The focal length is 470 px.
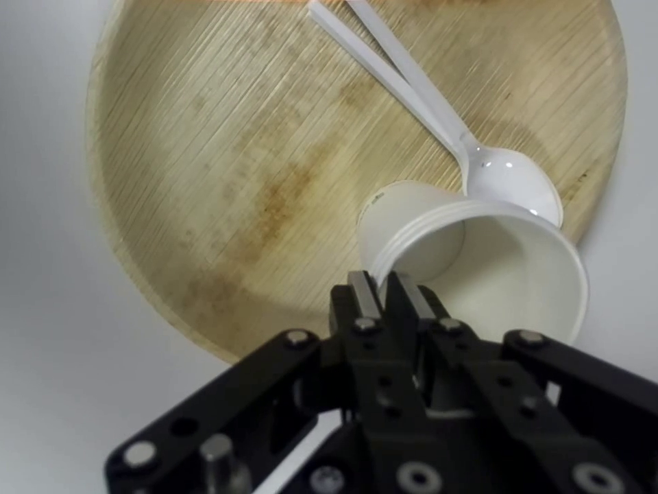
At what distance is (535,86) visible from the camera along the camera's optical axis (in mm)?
239

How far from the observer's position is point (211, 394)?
0.097m

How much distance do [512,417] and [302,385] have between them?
0.046 m

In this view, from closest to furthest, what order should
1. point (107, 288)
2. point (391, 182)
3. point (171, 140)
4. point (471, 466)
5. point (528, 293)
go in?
1. point (471, 466)
2. point (528, 293)
3. point (171, 140)
4. point (391, 182)
5. point (107, 288)

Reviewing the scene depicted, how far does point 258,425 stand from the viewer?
9.9 cm

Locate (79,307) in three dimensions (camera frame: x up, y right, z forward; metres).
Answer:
(-0.039, -0.160, 0.289)

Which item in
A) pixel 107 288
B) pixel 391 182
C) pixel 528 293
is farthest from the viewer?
pixel 107 288

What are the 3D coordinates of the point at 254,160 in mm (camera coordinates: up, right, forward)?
(46, -40, 245)

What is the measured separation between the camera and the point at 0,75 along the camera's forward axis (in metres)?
0.247

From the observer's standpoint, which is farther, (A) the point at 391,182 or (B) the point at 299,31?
(A) the point at 391,182

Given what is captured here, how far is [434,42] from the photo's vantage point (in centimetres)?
23.6

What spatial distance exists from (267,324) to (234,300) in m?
0.024

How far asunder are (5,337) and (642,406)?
336mm

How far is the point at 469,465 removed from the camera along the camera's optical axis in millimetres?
87

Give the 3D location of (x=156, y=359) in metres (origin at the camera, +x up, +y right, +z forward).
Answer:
(-0.075, -0.115, 0.304)

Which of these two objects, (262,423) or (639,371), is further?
(639,371)

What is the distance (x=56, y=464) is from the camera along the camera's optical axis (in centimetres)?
32.2

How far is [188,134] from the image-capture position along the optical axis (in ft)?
0.766

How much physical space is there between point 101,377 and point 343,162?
0.216 metres

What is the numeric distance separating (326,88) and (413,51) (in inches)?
1.81

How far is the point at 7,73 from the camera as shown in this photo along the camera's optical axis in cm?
24.6

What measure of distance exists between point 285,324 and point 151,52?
0.160 meters
